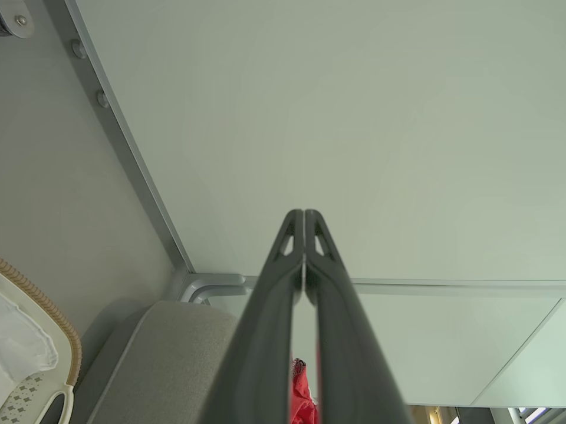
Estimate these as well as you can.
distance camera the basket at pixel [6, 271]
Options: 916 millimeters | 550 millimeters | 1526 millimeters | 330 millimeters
330 millimeters
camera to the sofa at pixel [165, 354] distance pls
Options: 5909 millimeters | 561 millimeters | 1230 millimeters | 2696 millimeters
561 millimeters
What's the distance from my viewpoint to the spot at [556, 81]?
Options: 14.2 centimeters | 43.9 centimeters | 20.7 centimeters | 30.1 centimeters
43.9 centimeters
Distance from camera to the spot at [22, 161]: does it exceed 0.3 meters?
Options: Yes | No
Yes
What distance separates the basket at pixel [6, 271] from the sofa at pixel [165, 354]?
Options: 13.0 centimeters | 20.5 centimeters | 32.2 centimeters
32.2 centimeters
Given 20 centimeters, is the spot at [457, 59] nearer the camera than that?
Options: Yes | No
No
